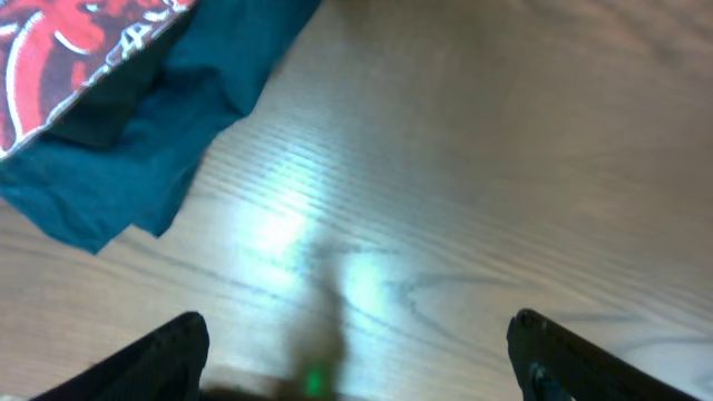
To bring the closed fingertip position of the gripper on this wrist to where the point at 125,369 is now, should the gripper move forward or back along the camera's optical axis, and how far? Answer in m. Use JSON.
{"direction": "back", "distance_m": 0.032}

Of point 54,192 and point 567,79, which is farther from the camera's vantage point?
point 567,79

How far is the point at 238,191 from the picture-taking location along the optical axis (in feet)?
0.871

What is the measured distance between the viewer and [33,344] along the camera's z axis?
32.1 cm

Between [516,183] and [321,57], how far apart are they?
6.42 inches

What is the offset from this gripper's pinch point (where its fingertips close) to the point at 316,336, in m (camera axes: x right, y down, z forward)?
(-0.036, 0.085, 0.222)

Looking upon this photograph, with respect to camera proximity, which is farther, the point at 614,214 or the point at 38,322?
the point at 38,322

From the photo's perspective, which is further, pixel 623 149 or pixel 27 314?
pixel 27 314

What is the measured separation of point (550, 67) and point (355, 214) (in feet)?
0.540

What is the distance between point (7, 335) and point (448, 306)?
1.270 feet

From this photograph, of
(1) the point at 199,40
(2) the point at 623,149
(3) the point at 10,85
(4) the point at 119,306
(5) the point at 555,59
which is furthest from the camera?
(4) the point at 119,306

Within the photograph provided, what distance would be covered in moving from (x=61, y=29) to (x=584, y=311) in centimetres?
37.6

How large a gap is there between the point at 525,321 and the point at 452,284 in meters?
0.215

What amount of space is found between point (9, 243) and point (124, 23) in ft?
0.889

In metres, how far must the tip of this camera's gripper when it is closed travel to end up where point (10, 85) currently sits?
0.131

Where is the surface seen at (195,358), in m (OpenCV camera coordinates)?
(-0.041, 0.039, 0.090)

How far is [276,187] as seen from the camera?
10.41 inches

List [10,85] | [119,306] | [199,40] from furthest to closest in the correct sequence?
[119,306] → [199,40] → [10,85]

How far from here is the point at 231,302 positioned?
0.994 ft

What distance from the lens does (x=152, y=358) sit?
0.071 meters

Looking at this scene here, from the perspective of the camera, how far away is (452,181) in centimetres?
26.3

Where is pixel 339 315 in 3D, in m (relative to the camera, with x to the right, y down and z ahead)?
(-0.017, 0.098, 0.308)

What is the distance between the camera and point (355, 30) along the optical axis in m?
0.225

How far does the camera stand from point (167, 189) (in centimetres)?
20.3

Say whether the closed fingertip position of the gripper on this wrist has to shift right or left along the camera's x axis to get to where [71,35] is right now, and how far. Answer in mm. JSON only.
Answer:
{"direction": "left", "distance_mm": 89}

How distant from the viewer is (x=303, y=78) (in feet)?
0.774

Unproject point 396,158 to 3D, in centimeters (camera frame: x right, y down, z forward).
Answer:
(2.6, -3.0, 25.7)
